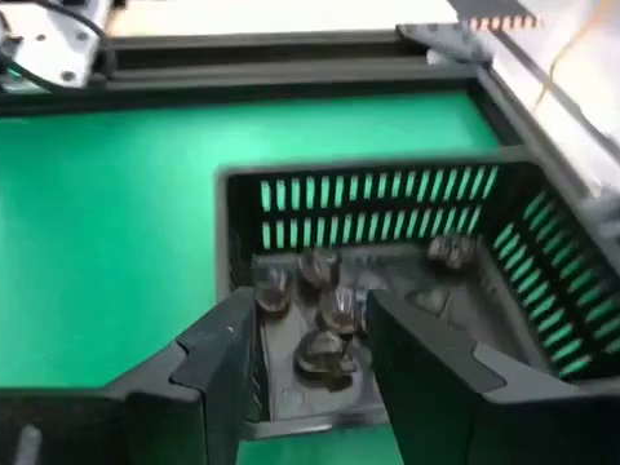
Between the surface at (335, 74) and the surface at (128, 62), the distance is 16.2 centimeters.
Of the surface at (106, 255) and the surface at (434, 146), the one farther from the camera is the surface at (434, 146).
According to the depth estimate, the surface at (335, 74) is 32.4 centimeters from the camera.
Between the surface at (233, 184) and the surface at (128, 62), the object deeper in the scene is the surface at (128, 62).
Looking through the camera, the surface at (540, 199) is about 21.9 centimeters away.
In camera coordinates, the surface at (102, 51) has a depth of 29.9 centimeters.
